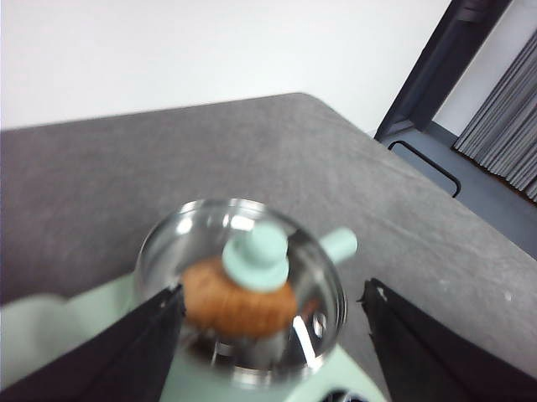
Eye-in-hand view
| horizontal and vertical gripper correction for the potato seen at 236,306 | 0.028 m left and 0.093 m down |
| depth to the potato seen at 236,306 | 0.270 m |
